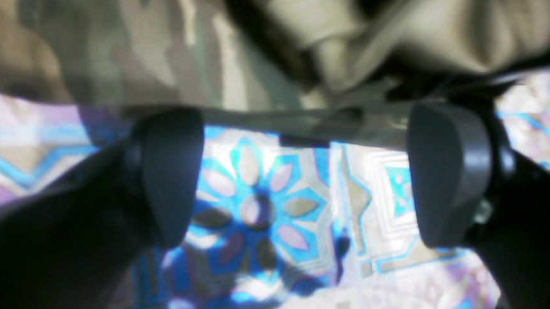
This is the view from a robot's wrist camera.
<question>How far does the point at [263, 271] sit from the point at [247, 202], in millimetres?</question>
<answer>The distance is about 35mm.</answer>
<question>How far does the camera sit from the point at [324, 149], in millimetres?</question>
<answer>Somewhere near 184mm.</answer>
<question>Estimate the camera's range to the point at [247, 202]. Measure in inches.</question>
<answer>Looks like 6.8in.</answer>
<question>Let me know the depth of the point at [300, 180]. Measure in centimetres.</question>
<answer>About 18.0cm.</answer>
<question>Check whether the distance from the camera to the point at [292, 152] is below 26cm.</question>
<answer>Yes.</answer>
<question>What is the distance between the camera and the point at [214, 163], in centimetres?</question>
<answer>The camera is 17.1cm from the point at [214, 163].</answer>
